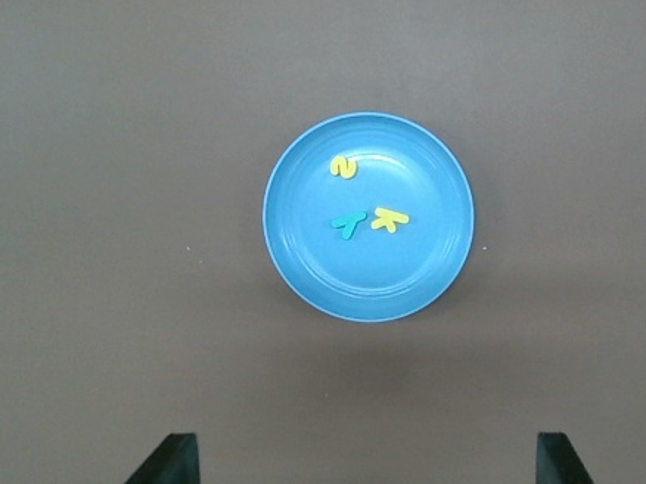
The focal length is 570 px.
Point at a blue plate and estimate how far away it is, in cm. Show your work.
Pixel: (373, 284)
Edge pixels: (293, 142), (443, 291)
Span in the image = √((443 − 293)² + (291 − 142)²) = 211 px
True span ≈ 19.8 cm
Depth = focal length × true span ÷ span in the image = 570 × 19.8 ÷ 211 = 53.5 cm
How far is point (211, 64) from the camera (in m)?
0.54
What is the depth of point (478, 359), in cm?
57.3
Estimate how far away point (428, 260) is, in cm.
55.3
